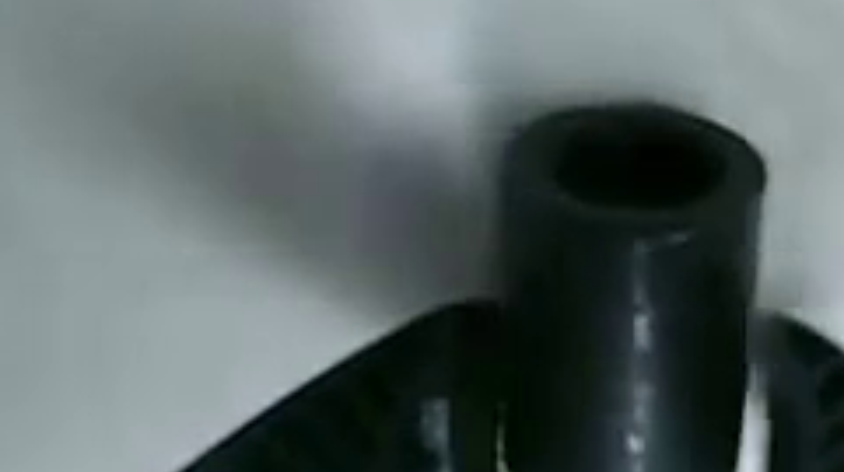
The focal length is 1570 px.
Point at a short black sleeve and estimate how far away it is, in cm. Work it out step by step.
Pixel: (635, 298)
Opposite edges: (504, 358), (752, 365)
Size in pixels = √((752 - 504)² + (365 - 358)²) = 248 px
Actual size ≈ 1.9 cm
Depth = focal length × actual size / size in pixels = 1570 × 1.9 / 248 = 12.0 cm
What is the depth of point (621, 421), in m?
0.116
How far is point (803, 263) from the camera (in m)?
0.118
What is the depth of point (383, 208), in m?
0.117
